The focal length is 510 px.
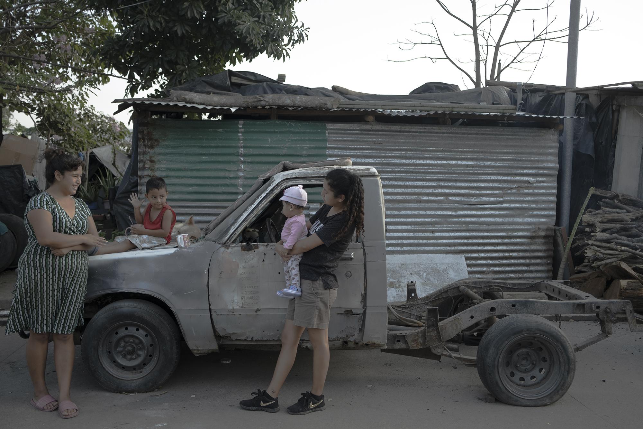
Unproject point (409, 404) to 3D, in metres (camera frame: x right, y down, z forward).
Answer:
(0.71, 1.54, 4.11)

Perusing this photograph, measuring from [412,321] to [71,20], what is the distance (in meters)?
10.3

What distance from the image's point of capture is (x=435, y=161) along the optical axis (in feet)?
25.8

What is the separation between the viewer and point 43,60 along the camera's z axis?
1121cm

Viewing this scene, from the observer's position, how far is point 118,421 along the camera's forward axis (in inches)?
145

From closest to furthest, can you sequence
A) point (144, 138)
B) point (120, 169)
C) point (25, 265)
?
1. point (25, 265)
2. point (144, 138)
3. point (120, 169)

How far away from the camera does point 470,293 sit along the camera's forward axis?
4.93 m

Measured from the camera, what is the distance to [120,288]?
13.4 ft

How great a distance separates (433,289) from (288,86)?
391 cm

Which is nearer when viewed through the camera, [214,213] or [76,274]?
[76,274]

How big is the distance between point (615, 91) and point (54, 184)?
8.15 metres

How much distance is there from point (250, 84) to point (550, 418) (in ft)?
21.4

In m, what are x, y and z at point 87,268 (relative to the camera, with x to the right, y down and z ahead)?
(-1.83, 0.42, 3.99)

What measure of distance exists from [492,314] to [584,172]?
19.1ft

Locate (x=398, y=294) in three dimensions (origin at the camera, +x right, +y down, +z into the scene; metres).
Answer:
(1.05, 1.10, 6.98)

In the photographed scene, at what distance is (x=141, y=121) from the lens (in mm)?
7234

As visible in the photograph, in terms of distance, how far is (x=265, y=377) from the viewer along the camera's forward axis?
462 cm

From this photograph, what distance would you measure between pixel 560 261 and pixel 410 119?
128 inches

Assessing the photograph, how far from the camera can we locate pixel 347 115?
25.2 feet

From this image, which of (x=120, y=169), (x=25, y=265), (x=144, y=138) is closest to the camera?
(x=25, y=265)

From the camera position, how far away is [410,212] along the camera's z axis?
25.6ft

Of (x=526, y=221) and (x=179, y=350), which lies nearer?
(x=179, y=350)

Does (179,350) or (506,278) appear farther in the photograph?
(506,278)
